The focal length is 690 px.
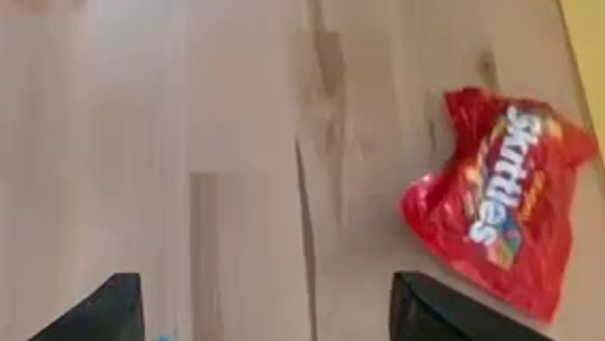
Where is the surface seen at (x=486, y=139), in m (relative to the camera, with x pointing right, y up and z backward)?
(0.068, 0.011, -0.272)

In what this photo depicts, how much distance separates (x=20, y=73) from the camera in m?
0.282

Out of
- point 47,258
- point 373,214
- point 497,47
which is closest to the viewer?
point 47,258

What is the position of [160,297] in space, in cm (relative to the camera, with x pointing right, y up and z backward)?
(-5.3, -4.7, -25.4)

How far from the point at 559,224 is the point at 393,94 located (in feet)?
0.269

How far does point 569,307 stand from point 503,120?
2.91 inches

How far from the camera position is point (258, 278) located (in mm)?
261

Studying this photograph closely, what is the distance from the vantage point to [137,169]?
0.272 metres

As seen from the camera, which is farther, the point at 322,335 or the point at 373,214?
the point at 373,214

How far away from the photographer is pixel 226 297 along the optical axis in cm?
25.6

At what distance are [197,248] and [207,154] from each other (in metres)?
0.039

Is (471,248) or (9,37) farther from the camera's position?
(9,37)

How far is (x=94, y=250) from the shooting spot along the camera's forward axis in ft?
0.845

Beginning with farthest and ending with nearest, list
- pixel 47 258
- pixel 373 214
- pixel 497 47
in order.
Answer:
pixel 497 47, pixel 373 214, pixel 47 258

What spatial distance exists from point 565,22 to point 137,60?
0.611 ft

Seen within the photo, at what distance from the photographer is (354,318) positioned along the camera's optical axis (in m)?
0.259

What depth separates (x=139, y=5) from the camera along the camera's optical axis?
0.301 meters

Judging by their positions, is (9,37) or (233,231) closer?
(233,231)

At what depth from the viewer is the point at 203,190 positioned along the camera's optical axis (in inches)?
10.69

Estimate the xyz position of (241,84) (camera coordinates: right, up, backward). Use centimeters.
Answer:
(-2.6, 3.6, -29.1)

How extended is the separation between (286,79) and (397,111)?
4.8 cm

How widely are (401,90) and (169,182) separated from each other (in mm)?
104

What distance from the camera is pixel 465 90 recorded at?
28.8 centimetres
